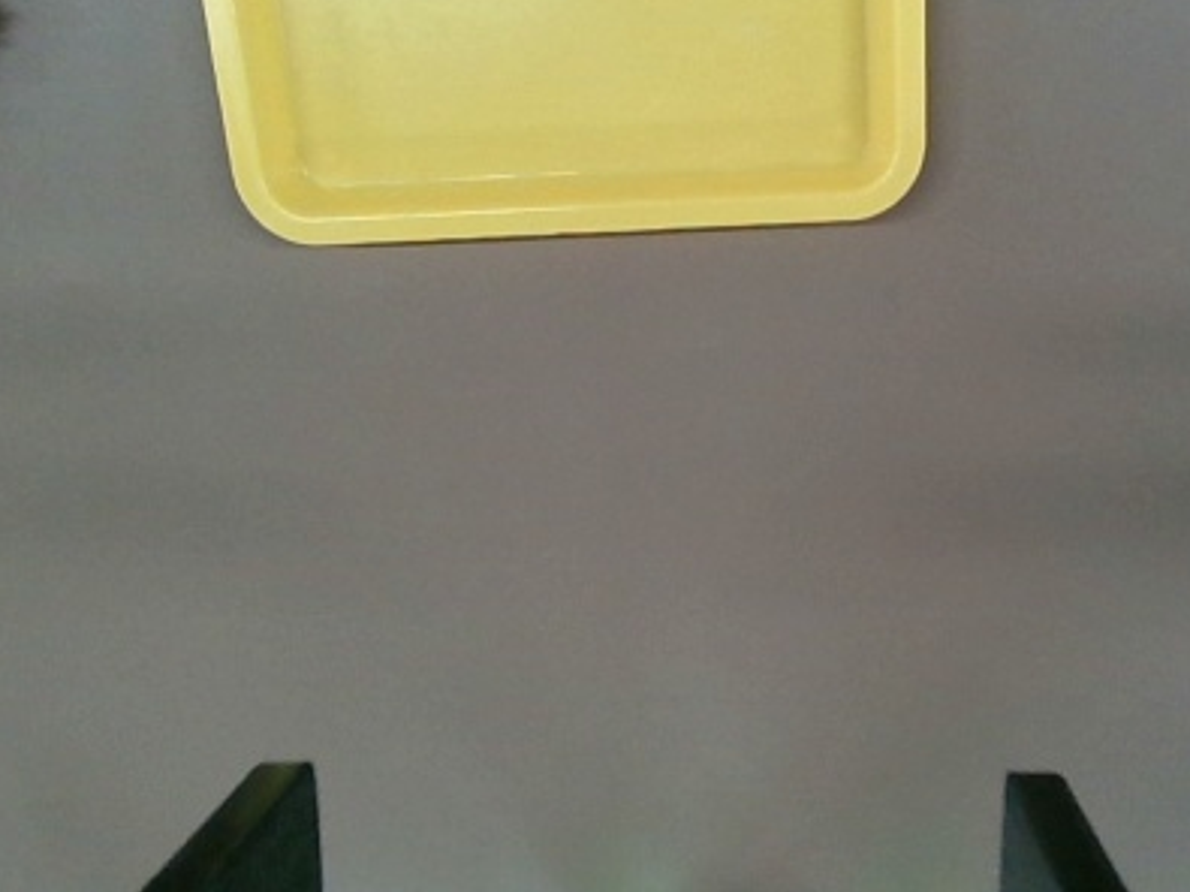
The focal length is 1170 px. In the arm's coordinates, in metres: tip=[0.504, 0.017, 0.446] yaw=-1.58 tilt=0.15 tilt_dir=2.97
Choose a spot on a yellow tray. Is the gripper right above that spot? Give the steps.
Yellow tray: pixel (561, 200)
Spot straight below the gripper: (739, 254)
Error right in the picture ≈ -0.087 m
Error up in the picture ≈ 0.030 m
Picture right, in the arm's axes = (cos(yaw), sin(yaw)) = (cos(-1.58), sin(-1.58)) = (-0.009, -1.000)
Picture up, in the arm's axes = (-sin(yaw), cos(yaw)) = (1.000, -0.009)
Move = error right × picture right + error up × picture up = -0.087 × (-0.009, -1.000) + 0.030 × (1.000, -0.009) = (0.031, 0.087) m
New position = tip + move = (0.504, 0.017) + (0.031, 0.087) = (0.535, 0.104) m
Distance to move = √(0.031² + 0.087²) = 0.092 m
Lined up (within 0.02 m)? 0.092 ≥ 0.02, so no
